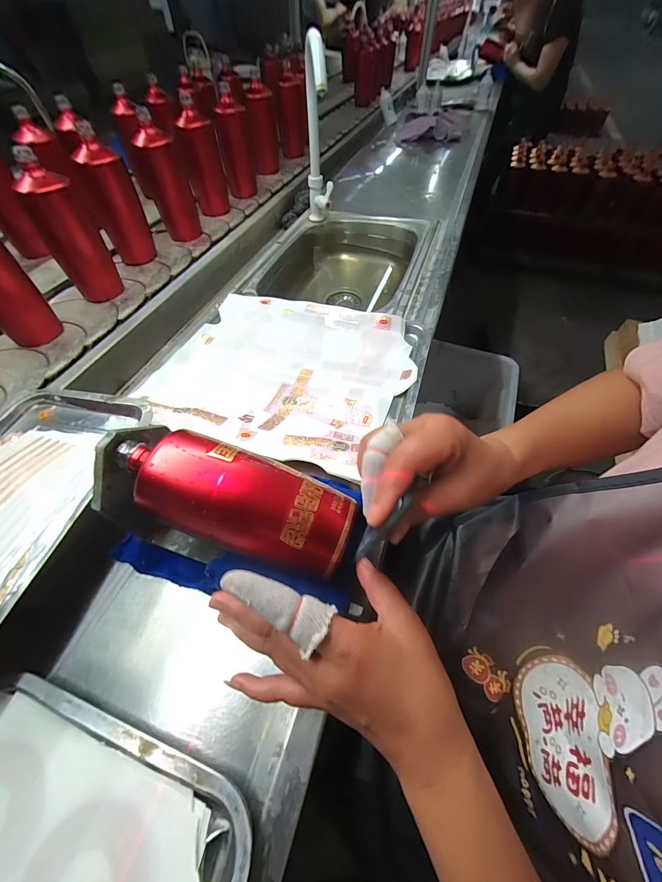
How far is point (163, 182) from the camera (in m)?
0.654
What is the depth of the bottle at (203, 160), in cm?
76.1
